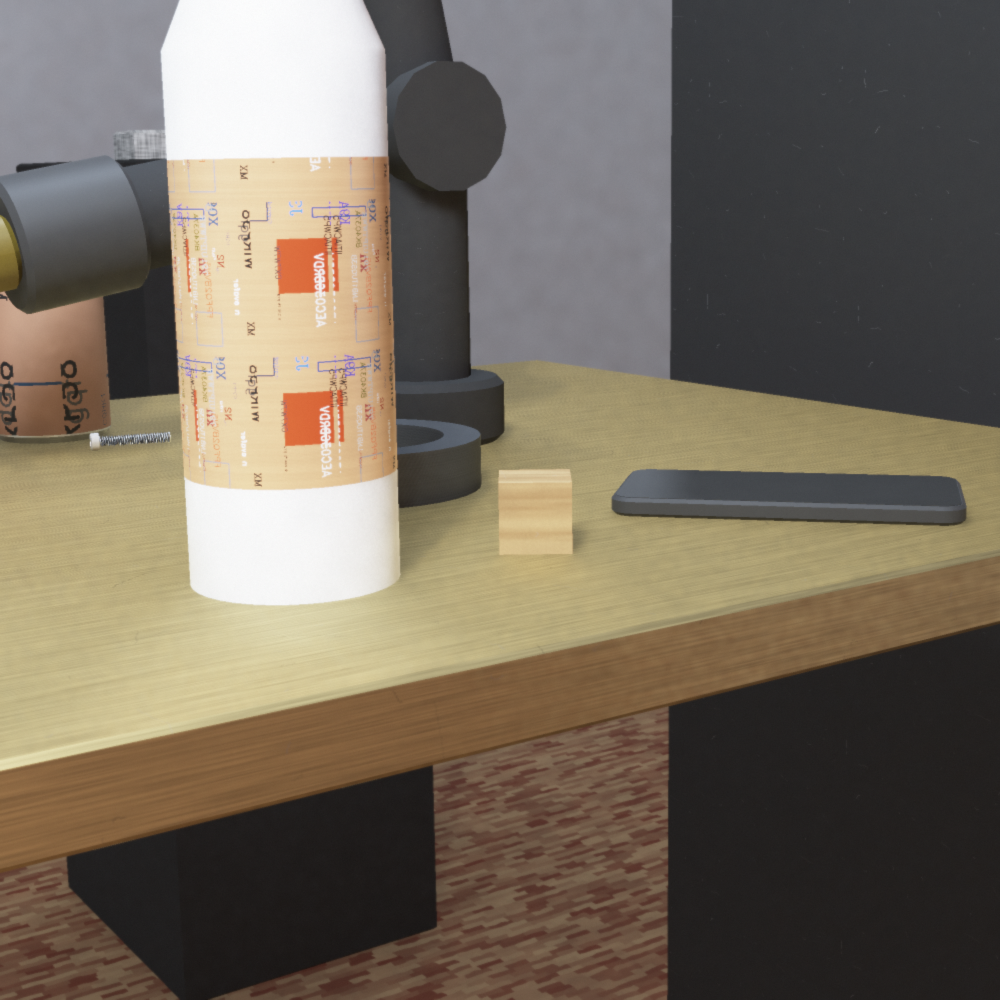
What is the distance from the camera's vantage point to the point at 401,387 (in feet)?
2.81

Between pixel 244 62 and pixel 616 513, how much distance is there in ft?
0.86

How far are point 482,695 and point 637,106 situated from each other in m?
3.83

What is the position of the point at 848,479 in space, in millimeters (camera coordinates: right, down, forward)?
(154, -9, 722)

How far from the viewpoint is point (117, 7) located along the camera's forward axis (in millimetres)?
3633

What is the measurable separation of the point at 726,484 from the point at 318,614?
0.24 metres

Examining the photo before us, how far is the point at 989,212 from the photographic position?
1.07m

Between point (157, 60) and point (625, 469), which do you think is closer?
point (625, 469)

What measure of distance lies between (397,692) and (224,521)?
0.379ft

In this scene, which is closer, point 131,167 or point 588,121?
point 131,167

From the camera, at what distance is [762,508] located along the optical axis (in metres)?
0.68

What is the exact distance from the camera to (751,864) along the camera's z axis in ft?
4.45

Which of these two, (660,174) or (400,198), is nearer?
(400,198)

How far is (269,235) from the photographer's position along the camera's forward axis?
533 mm

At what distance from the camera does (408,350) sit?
0.87m

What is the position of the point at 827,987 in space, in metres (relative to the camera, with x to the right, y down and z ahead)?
(0.261, 0.388, 1.296)

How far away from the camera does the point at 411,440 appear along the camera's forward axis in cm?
79.4

